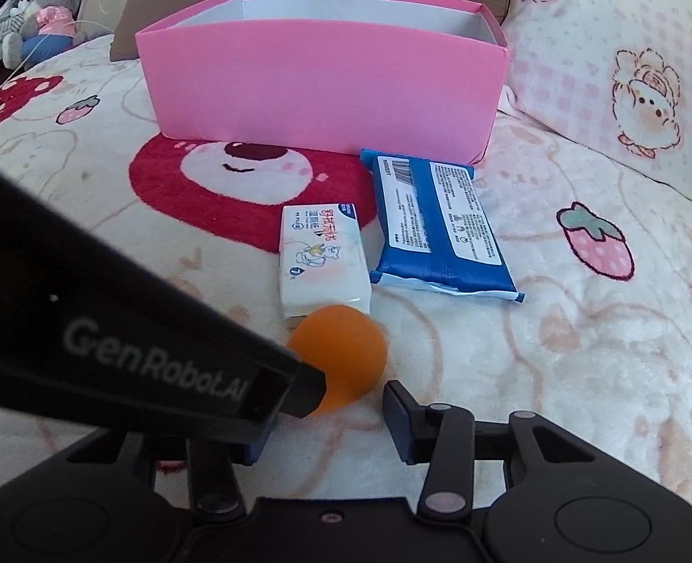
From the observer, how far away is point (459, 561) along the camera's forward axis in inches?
1.65

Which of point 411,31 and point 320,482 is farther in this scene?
point 411,31

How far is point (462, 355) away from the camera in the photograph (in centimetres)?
17.4

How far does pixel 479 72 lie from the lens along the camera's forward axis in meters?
0.214

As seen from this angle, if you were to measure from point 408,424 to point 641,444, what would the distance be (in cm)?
13.9

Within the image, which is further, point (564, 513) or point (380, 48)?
point (380, 48)

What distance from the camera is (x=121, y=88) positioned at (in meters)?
0.407

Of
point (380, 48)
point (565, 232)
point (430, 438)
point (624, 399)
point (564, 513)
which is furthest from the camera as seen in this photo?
point (565, 232)

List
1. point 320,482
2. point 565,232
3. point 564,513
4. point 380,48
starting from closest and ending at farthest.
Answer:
1. point 564,513
2. point 320,482
3. point 380,48
4. point 565,232

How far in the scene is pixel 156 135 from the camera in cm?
31.5

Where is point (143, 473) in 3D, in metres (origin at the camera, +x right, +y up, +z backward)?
(-0.040, -0.038, -0.062)

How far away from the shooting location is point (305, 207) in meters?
0.220

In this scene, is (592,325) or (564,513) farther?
(592,325)

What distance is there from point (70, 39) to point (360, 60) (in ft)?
3.669

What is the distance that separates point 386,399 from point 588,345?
0.414ft

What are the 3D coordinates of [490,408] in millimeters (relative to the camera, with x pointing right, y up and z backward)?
(64, -54, -154)

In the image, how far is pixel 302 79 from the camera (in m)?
0.247

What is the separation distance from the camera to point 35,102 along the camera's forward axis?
1.318 feet

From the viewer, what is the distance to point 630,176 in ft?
1.020

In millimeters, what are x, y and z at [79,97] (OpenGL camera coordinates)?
(-371, 269, -402)

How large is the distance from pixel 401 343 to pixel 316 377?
63mm

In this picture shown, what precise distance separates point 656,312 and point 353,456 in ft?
0.720

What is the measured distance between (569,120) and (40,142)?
0.583 m
